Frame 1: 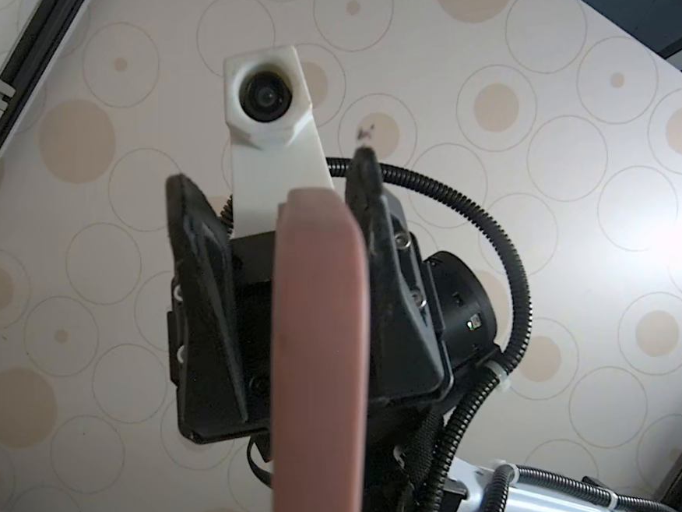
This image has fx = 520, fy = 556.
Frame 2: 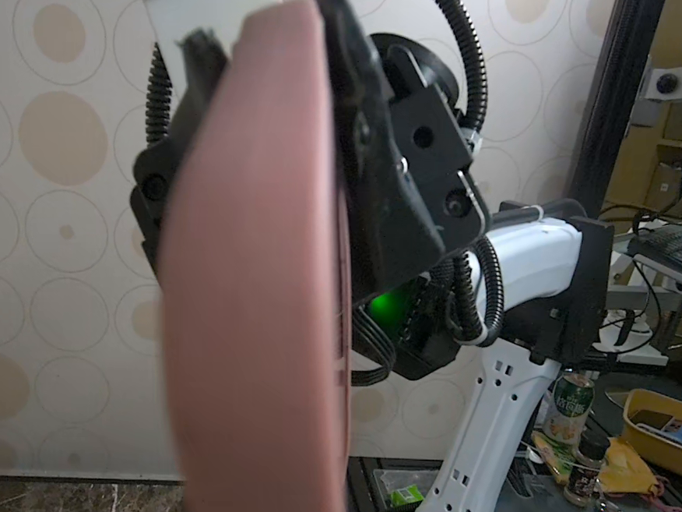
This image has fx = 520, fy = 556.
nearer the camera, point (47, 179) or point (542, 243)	point (542, 243)
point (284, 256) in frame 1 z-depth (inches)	2.5
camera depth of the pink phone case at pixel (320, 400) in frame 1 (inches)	2.4
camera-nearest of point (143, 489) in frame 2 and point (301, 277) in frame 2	point (301, 277) in frame 2
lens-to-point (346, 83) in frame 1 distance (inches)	28.2
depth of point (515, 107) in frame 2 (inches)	29.0
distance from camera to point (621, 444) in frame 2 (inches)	38.6
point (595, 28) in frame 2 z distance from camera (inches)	28.7
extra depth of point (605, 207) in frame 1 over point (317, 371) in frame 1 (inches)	26.3
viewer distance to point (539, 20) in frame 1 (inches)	28.8
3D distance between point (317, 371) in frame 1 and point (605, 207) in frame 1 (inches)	29.8
